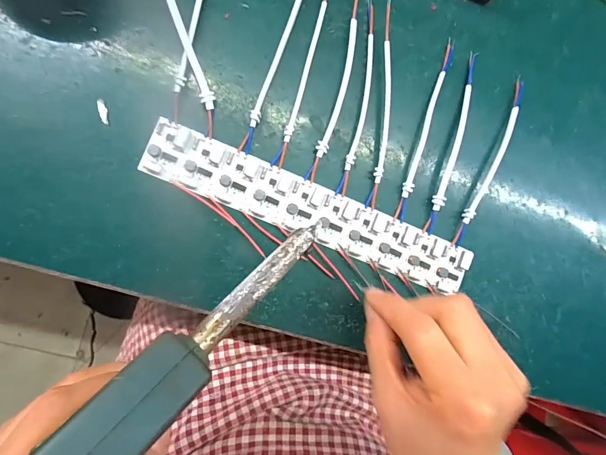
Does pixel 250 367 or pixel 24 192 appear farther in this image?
pixel 250 367

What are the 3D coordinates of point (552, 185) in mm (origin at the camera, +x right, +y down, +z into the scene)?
(196, -33, 287)

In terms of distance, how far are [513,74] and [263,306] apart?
257mm

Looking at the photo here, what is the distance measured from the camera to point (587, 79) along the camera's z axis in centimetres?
29.0

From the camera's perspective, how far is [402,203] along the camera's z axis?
0.267 m

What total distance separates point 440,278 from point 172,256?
0.631 feet

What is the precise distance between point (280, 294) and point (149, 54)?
0.179 m

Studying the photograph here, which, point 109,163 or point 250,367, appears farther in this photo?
point 250,367

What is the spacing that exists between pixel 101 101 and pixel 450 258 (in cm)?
26.5

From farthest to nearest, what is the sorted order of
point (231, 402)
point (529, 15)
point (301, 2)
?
point (231, 402) → point (529, 15) → point (301, 2)

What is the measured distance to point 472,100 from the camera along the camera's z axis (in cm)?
27.5

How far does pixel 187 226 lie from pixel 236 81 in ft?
0.341

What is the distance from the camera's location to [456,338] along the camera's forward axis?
0.195 m

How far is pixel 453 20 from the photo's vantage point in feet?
0.899

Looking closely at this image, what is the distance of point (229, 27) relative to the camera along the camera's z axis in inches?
9.69

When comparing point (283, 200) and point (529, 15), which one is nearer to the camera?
point (283, 200)

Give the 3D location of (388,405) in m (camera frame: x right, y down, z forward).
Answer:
(0.048, 0.100, 0.206)

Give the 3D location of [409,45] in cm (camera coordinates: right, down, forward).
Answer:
(7.8, -13.3, 26.7)

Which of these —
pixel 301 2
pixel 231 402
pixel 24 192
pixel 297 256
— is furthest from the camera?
pixel 231 402

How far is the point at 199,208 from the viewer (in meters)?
0.245

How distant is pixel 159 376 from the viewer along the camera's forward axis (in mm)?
136

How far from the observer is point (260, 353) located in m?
0.344

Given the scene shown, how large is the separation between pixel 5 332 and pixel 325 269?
0.966m
